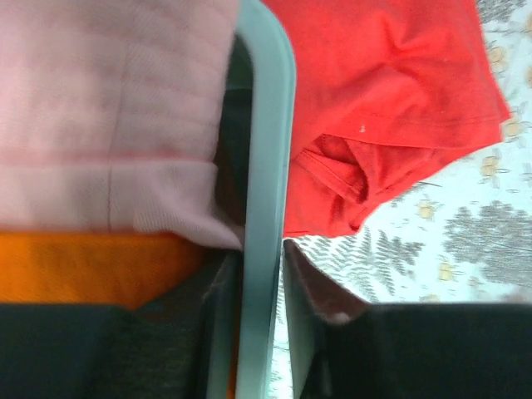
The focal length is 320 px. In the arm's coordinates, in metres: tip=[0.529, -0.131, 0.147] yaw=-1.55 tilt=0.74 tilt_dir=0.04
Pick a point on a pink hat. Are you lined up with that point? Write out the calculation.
Pink hat: at (116, 100)
Spot straight below the gripper: (259, 244)
Error right in the image ~ -0.046 m
Error up in the image ~ 0.058 m
Image right, in the arm's axes = (cos(yaw), sin(yaw)) = (cos(-1.55), sin(-1.55)) = (0.021, -1.000)
Image up, in the arm's axes = (-sin(yaw), cos(yaw)) = (1.000, 0.021)
Move = error right * image right + error up * image up = -0.046 * (0.021, -1.000) + 0.058 * (1.000, 0.021) = (0.057, 0.047) m
Goal = tip + move = (0.529, -0.131) + (0.057, 0.047) = (0.586, -0.084) m
Length of the move = sqrt(0.057**2 + 0.047**2) = 0.074 m
Lined up (within 0.02 m)? 0.074 >= 0.02, so no
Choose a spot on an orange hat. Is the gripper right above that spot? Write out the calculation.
Orange hat: at (91, 266)
Spot straight below the gripper: (259, 244)
Error right in the image ~ -0.052 m
Error up in the image ~ 0.005 m (measured in the arm's xy plane; from this camera angle, the point appears below the landing spot)
Image right, in the arm's axes = (cos(yaw), sin(yaw)) = (cos(-1.55), sin(-1.55)) = (0.021, -1.000)
Image up, in the arm's axes = (-sin(yaw), cos(yaw)) = (1.000, 0.021)
Move = error right * image right + error up * image up = -0.052 * (0.021, -1.000) + 0.005 * (1.000, 0.021) = (0.004, 0.052) m
Goal = tip + move = (0.529, -0.131) + (0.004, 0.052) = (0.533, -0.079) m
Length of the move = sqrt(0.004**2 + 0.052**2) = 0.052 m
Lined up (within 0.02 m)? 0.052 >= 0.02, so no
